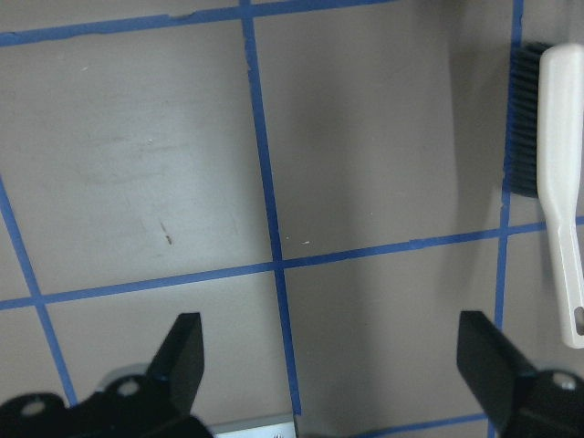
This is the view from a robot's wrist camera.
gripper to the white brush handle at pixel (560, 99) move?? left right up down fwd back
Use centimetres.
right 19.9 cm, up 9.4 cm and forward 21.9 cm
